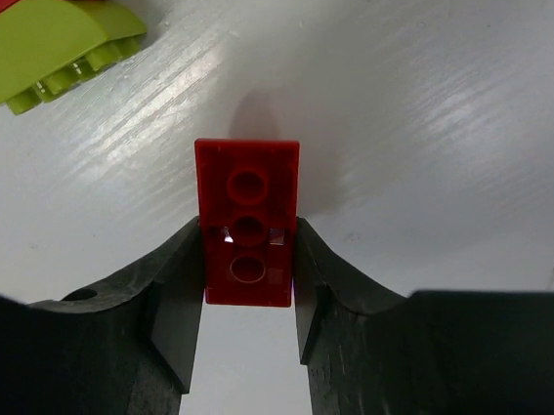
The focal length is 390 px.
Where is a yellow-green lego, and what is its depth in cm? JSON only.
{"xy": [46, 44], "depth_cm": 10.6}
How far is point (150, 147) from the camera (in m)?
0.150
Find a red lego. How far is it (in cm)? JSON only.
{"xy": [246, 176], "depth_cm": 12.3}
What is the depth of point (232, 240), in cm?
13.0
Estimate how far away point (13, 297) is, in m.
0.187
